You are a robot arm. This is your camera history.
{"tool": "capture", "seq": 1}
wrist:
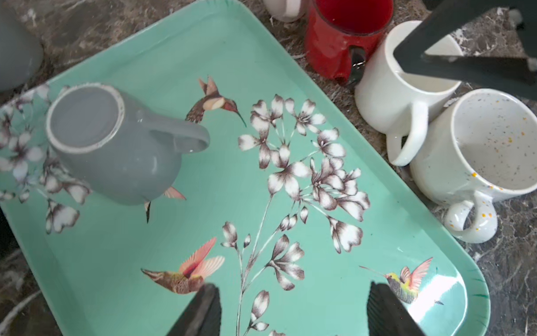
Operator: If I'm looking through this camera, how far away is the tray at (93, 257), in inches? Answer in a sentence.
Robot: The camera is separated from the tray at (93, 257) by 11.6 in.
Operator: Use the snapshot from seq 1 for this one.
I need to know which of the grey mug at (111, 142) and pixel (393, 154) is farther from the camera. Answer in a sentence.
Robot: Of the grey mug at (111, 142) and pixel (393, 154), the camera is farther from pixel (393, 154).
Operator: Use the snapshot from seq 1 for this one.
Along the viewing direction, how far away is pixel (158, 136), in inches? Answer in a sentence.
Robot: Pixel (158, 136) is at a depth of 9.9 in.
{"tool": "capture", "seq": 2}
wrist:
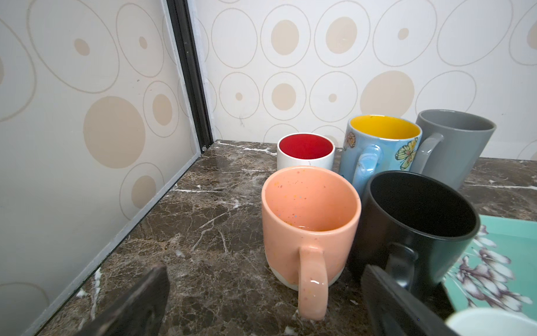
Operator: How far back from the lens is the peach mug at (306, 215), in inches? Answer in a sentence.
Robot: The depth at the peach mug at (306, 215) is 9.6 in.
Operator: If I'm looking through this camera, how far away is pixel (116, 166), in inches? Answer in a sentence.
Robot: The picture puts pixel (116, 166) at a depth of 12.2 in.
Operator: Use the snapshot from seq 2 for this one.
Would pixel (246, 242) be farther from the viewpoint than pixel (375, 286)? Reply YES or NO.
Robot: YES.
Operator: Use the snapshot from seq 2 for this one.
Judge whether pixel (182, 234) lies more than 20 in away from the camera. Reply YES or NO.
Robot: NO.
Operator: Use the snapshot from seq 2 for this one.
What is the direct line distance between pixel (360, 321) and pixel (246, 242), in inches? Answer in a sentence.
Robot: The straight-line distance between pixel (360, 321) and pixel (246, 242) is 5.5 in.
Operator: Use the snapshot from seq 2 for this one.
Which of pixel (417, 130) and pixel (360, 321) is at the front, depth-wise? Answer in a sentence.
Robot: Of the two, pixel (417, 130) and pixel (360, 321), the one nearest the camera is pixel (360, 321).
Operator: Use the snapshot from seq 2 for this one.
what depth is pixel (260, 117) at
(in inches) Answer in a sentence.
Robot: Relative to the camera, pixel (260, 117) sits at a depth of 19.6 in.
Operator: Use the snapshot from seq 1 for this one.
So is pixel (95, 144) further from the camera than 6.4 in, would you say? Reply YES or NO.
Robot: YES.
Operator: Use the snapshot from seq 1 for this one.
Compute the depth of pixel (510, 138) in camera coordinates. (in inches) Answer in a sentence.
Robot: Pixel (510, 138) lies at roughly 10.4 in from the camera.
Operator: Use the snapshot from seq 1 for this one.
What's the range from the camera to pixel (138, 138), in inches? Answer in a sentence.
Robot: From where the picture was taken, pixel (138, 138) is about 9.1 in away.
